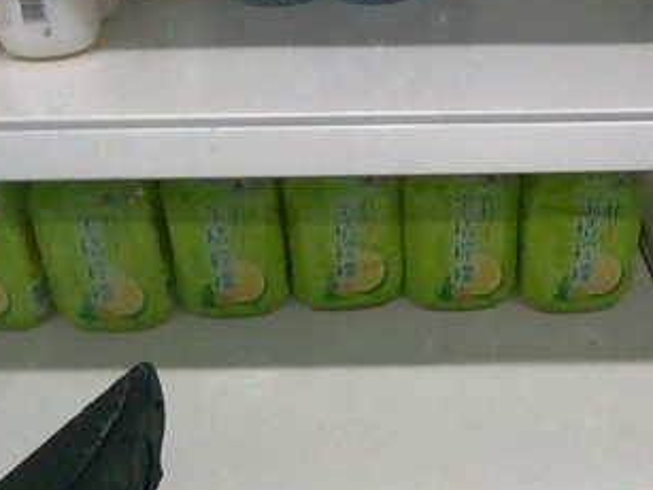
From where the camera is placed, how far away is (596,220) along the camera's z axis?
68.5 centimetres

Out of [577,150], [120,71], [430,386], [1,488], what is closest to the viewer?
[1,488]

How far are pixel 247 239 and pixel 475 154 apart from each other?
0.281m

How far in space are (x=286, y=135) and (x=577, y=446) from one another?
328 millimetres

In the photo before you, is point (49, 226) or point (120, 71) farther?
point (49, 226)

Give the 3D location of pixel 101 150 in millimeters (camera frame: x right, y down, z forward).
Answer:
(-128, -55, 505)

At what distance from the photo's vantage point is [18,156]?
1.674ft

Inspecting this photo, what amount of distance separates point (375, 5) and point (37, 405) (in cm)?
41.2

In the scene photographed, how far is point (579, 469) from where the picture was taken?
610 millimetres

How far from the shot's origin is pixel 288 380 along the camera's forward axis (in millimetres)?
707

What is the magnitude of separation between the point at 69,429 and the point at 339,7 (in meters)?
0.608

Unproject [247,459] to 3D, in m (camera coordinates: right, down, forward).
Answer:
(-0.056, 0.156, 0.646)

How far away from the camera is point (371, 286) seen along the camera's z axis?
0.755 metres

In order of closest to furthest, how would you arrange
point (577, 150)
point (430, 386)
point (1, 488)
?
point (1, 488), point (577, 150), point (430, 386)

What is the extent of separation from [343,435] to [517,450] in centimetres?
13.2

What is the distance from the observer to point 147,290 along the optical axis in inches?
29.34

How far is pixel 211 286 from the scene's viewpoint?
74.9 centimetres

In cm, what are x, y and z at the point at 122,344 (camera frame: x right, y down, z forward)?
(-17.1, 8.4, 75.7)

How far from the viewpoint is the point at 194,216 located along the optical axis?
27.86 inches

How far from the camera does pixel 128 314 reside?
29.76 inches

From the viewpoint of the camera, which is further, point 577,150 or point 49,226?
point 49,226

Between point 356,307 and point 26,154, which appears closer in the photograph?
point 26,154

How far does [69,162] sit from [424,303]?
1.178 feet
